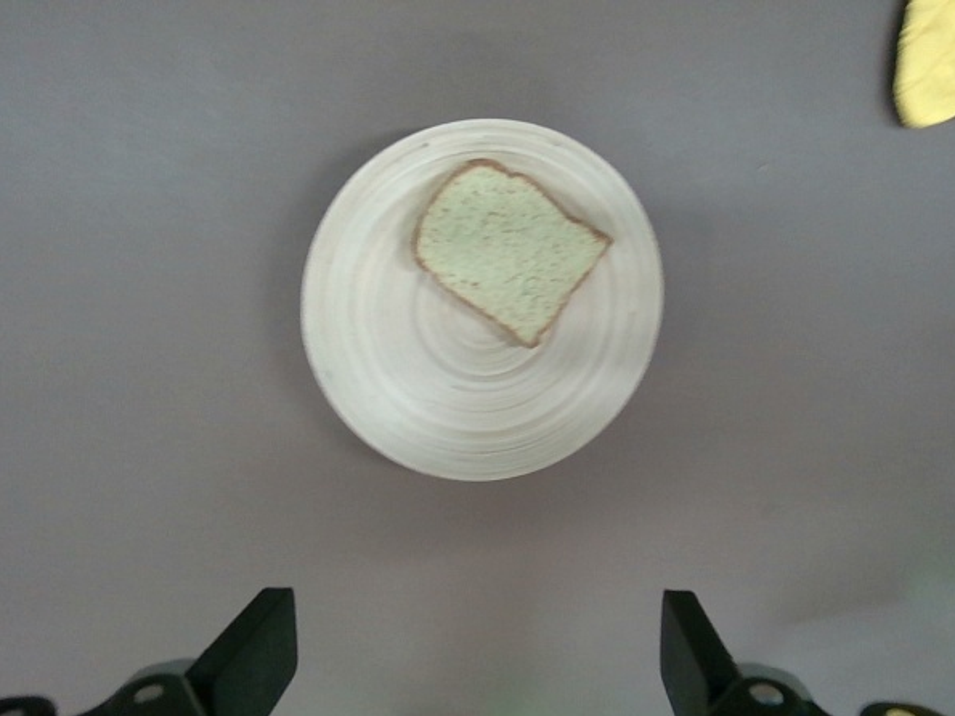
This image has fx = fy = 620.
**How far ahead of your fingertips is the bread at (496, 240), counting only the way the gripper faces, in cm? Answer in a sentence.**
To be level with the bread at (496, 240), the gripper must still advance 34.7cm.

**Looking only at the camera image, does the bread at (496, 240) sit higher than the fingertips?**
Yes.

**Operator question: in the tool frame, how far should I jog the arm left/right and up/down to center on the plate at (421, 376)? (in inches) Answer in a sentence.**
It's 2.9in to the left and 1.7in up in the gripper's frame.

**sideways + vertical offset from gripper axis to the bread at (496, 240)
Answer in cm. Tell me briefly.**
Shift 0.7cm to the left and 15.4cm up.

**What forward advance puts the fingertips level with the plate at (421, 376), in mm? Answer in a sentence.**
The plate at (421, 376) lies ahead of the gripper tips, along the gripper axis, by 380mm.

